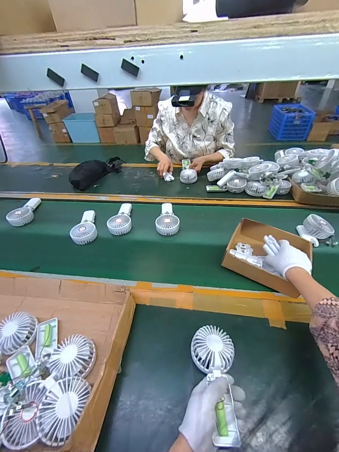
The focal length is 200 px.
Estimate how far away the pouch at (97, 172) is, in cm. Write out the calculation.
Edge pixels: (70, 184), (119, 157)
True span ≈ 31.0 cm
Span in pixels = √((119 − 70)² + (184 − 157)²) = 56 px
Depth = focal length × true span ÷ span in pixels = 200 × 31.0 ÷ 56 = 110.7 cm
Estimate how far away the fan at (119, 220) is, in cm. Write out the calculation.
Edge pixels: (123, 203), (123, 235)
True span ≈ 12.8 cm
Span in pixels = 235 − 203 = 32 px
Depth = focal length × true span ÷ span in pixels = 200 × 12.8 ÷ 32 = 80.0 cm
